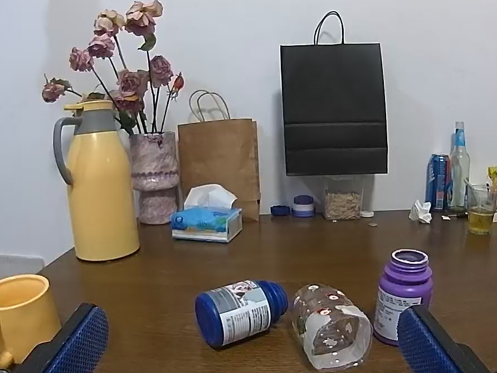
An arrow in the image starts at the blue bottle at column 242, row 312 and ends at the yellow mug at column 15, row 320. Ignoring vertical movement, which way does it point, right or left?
Left
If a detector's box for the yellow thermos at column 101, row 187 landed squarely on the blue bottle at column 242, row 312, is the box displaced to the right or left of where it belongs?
Right
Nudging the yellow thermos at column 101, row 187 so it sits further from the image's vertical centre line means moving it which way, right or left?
Left
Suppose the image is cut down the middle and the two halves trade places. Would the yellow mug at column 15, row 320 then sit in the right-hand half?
Yes
